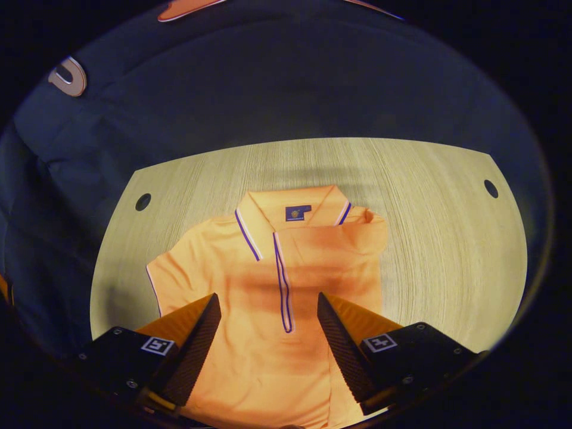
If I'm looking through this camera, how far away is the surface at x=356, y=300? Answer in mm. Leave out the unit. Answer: 206
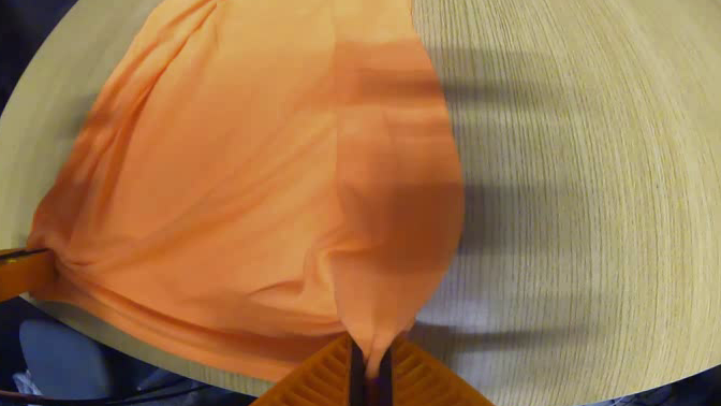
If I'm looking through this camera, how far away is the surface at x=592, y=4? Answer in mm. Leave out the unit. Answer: 179
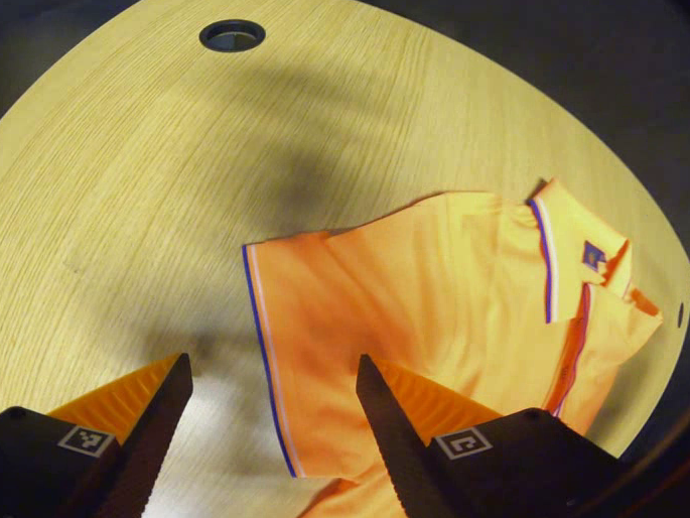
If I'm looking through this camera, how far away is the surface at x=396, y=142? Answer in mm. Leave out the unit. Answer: 199
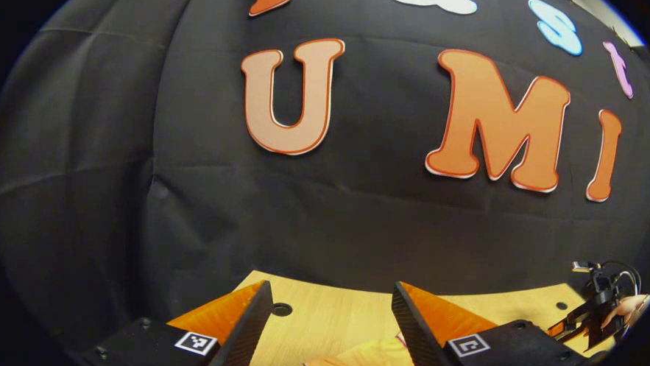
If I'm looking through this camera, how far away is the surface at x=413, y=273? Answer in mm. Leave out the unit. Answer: 538
